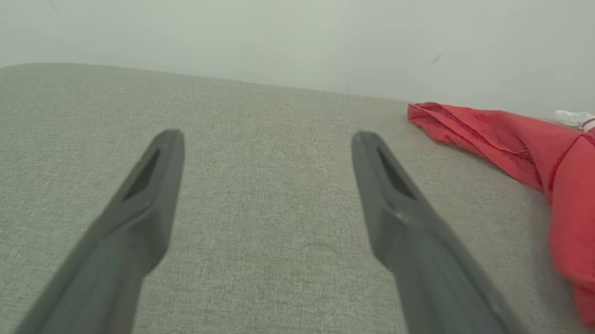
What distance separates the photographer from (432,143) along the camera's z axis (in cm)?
38.2

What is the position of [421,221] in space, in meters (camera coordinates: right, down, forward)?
(0.022, 0.010, 0.081)

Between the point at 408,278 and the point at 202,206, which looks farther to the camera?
the point at 202,206

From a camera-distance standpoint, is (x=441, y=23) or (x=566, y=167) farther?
(x=441, y=23)

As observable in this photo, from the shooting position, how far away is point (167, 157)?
9.3cm

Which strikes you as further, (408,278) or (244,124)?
(244,124)

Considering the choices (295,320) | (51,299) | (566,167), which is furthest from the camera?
(566,167)

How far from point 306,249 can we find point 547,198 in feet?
0.633

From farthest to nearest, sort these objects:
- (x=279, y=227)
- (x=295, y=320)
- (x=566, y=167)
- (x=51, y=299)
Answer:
(x=566, y=167)
(x=279, y=227)
(x=295, y=320)
(x=51, y=299)

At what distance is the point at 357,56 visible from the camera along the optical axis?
0.611 meters

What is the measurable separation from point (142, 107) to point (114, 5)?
28.0cm

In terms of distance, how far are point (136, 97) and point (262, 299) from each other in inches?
9.29

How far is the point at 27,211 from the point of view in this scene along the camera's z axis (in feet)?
0.811

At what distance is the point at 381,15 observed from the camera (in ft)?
1.898

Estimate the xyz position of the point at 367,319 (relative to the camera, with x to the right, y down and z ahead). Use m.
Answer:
(0.034, 0.076, 0.230)

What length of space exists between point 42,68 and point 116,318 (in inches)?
17.43

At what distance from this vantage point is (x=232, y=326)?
8.44 inches

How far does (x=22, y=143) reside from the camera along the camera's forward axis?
0.300 meters

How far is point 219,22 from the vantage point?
56.8 cm

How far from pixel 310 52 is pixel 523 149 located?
0.335 m

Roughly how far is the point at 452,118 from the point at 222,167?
21.1 centimetres

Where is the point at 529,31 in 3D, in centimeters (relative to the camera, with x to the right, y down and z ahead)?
(32.9, -19.2, 60.4)

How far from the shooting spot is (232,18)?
566 millimetres
